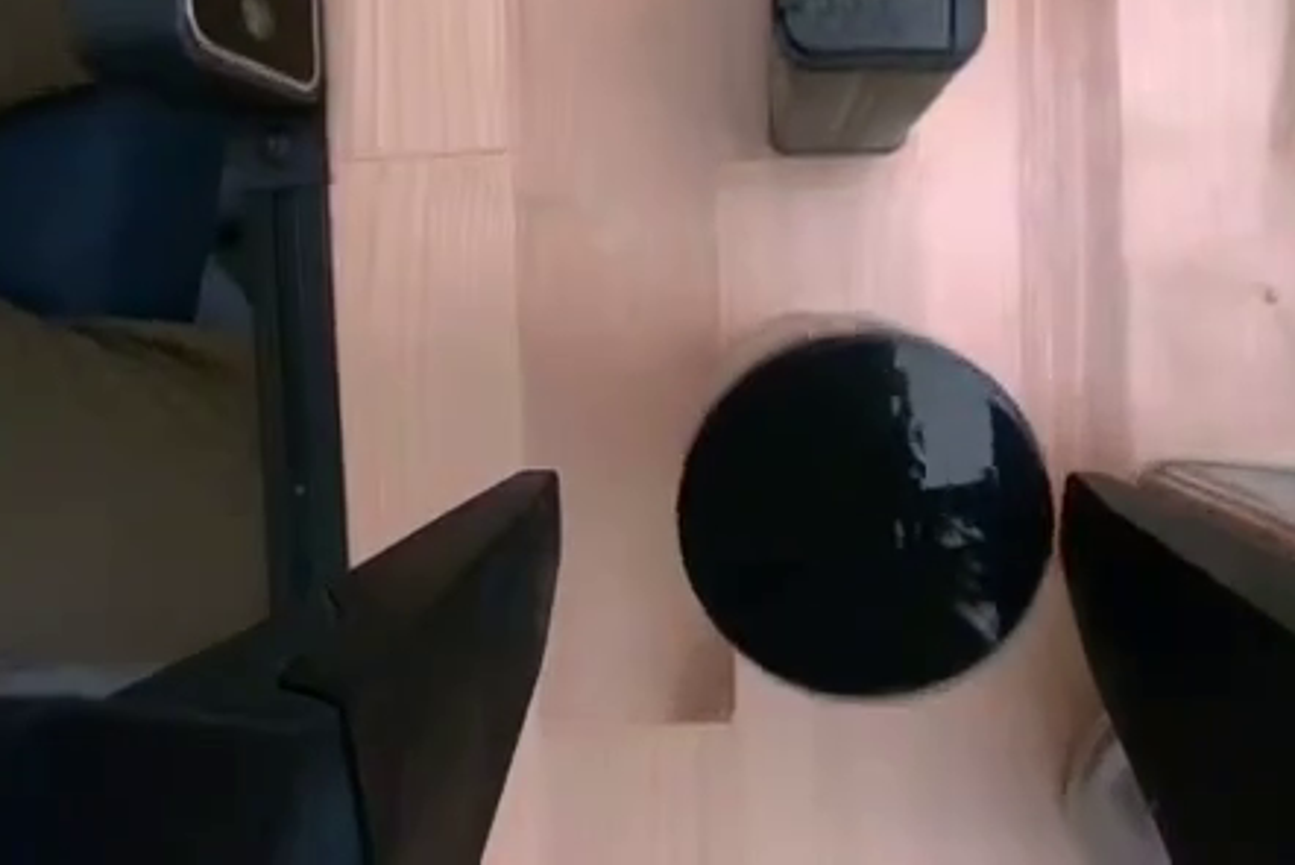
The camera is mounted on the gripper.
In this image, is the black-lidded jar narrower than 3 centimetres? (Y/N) N.
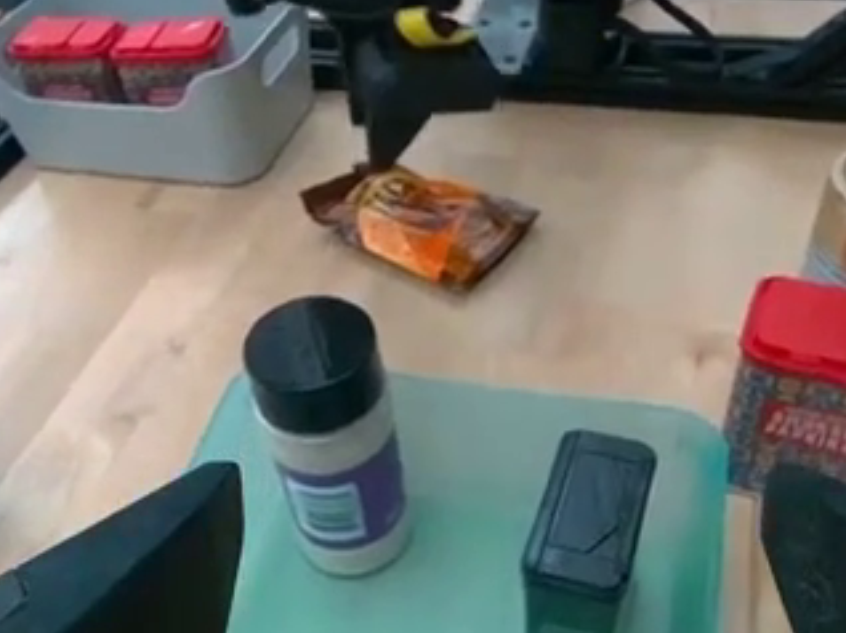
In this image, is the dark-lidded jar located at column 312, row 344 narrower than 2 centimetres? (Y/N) N.
